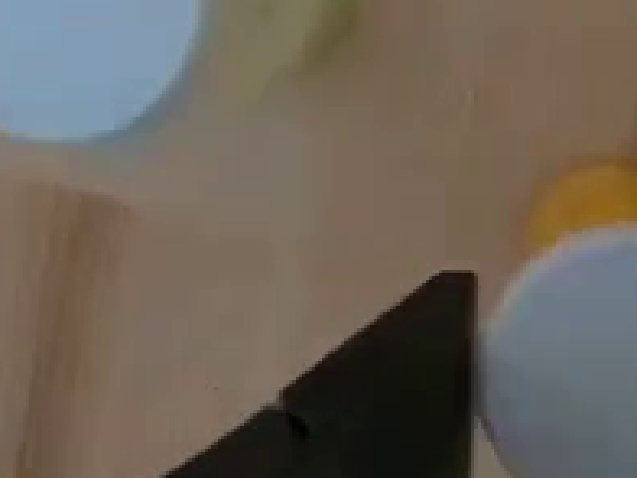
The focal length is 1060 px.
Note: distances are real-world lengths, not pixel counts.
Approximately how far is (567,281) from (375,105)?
67 mm

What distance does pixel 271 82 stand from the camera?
150 mm

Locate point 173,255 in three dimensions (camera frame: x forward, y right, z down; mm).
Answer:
(160, -20, 2)

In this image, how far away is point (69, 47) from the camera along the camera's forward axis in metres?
0.09

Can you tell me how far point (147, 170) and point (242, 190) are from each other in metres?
0.01

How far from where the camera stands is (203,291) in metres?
0.16

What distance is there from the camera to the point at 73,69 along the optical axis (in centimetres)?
9.2

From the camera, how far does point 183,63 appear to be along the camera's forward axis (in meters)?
0.09

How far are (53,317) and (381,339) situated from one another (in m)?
0.09

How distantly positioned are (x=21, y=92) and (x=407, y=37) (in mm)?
65

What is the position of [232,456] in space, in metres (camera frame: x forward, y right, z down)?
(0.072, -0.005, 0.014)

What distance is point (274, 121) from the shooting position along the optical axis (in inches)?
5.97

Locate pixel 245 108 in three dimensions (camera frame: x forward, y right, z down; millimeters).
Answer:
(152, -10, -18)

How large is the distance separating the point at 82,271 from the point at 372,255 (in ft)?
0.14

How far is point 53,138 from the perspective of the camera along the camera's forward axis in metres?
0.09

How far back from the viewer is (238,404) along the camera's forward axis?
0.16 m

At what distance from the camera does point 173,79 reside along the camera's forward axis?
9.0cm

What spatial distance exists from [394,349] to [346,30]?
70 millimetres
